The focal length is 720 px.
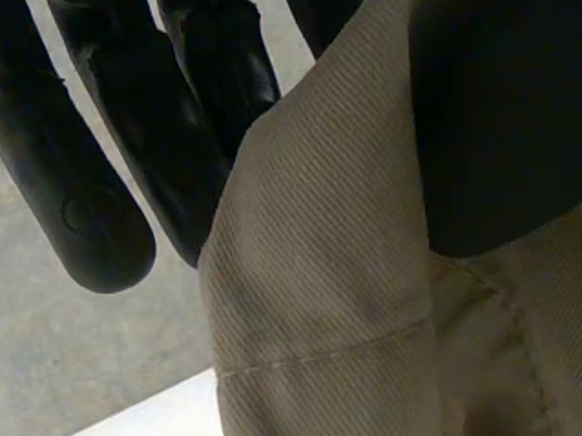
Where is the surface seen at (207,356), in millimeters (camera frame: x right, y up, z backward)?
(-77, -128, -653)

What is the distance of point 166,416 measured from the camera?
59.7 cm

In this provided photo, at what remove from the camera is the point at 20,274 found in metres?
0.621

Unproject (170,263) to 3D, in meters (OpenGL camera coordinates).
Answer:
(-0.107, -0.042, -0.640)

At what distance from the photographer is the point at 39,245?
620 millimetres

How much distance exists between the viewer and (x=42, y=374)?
0.635 metres

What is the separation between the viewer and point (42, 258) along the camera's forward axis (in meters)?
0.622

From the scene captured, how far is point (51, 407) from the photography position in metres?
0.639

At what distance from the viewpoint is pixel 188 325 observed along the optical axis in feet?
2.128

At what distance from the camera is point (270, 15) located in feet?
2.054

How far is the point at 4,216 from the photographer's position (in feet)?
2.010
